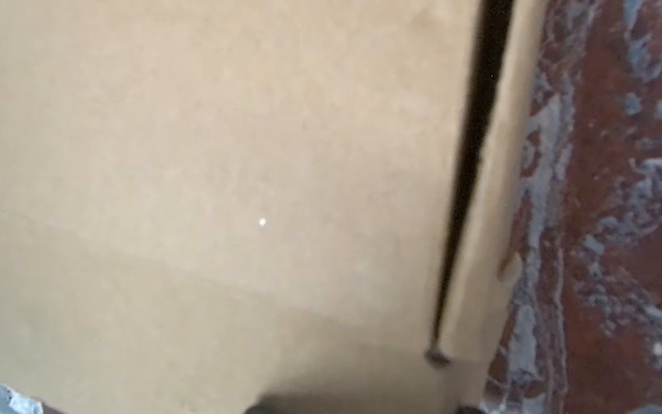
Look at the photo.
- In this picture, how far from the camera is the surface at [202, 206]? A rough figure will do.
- 10 centimetres
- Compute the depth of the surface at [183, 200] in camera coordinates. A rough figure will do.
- 10 centimetres
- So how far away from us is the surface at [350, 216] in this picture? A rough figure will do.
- 8 centimetres
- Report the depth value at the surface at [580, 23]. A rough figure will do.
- 10 centimetres
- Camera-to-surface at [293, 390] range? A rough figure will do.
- 10 centimetres
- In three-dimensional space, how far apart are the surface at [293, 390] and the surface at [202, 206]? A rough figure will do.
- 3 centimetres
